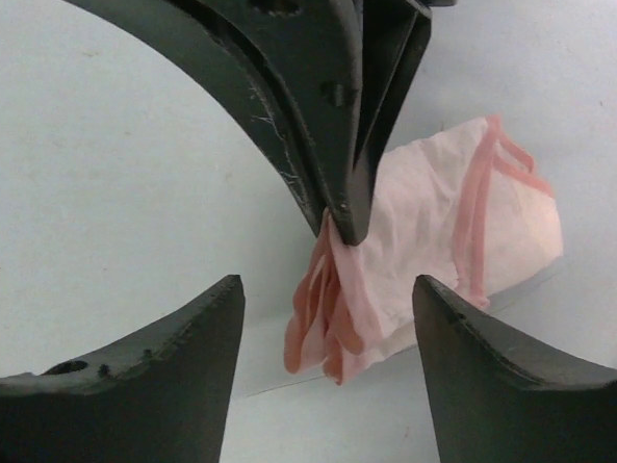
Does the cloth at (464, 228) appear on the left or right relative to the tool tip?
right
Give the depth of the cloth at (464, 228) relative to the camera. Measure in m. Round it. Leave out the unit.
0.24
